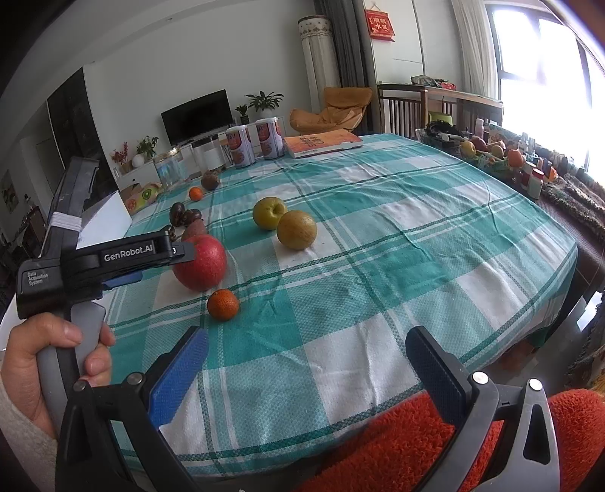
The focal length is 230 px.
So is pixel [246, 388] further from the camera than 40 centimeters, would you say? no
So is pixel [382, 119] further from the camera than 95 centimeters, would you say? yes
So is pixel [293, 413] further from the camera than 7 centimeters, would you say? yes
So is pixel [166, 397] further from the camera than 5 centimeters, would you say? yes
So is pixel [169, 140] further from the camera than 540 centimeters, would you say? no
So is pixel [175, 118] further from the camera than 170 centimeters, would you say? yes
